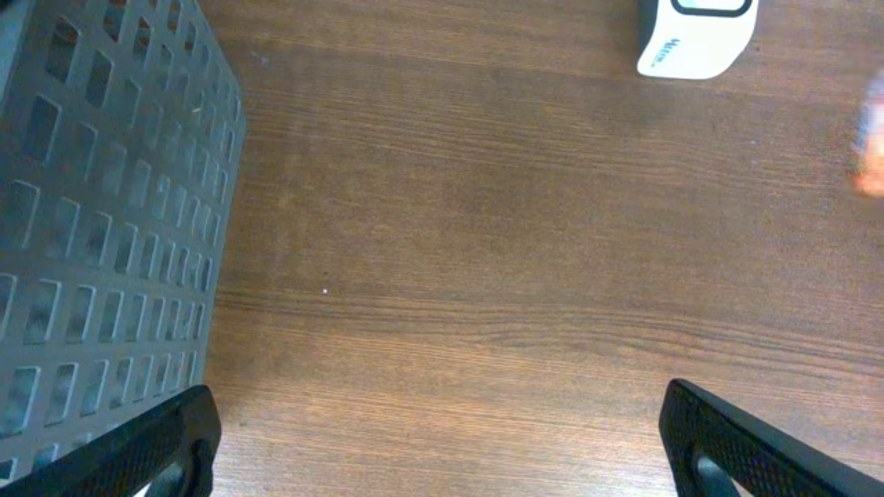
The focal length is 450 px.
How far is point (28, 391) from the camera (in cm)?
19.1
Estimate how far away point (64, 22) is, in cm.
18.8
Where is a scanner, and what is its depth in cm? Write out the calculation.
Pixel: (696, 35)
Opposite edges: (641, 40), (750, 40)
Size in the image = 750 − 641 = 109 px
Real size ≈ 9.5 cm
Distance = focal length × real size ÷ size in the image = 450 × 9.5 ÷ 109 = 39.2 cm
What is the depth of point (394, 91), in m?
0.448
